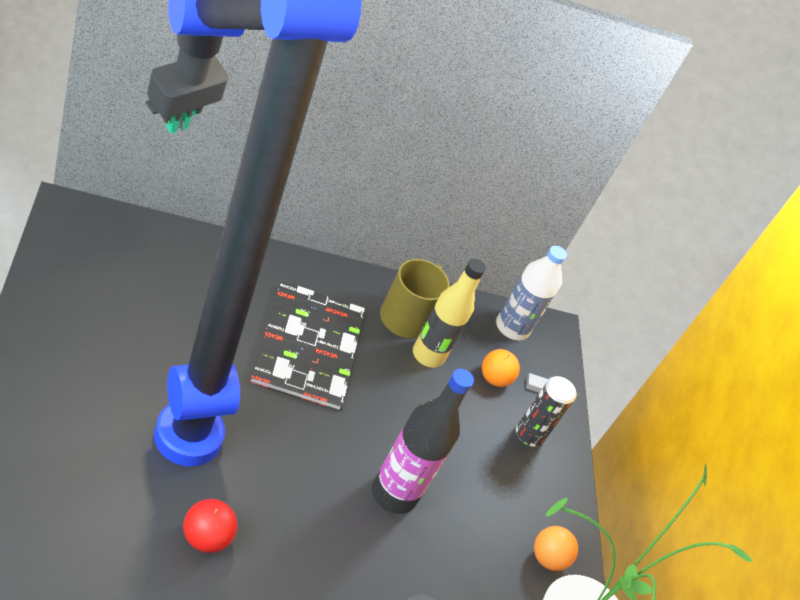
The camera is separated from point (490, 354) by 1.96 meters.
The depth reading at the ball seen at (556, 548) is 1.73 meters.
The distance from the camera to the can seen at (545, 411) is 1.85 meters.
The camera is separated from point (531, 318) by 2.03 meters.
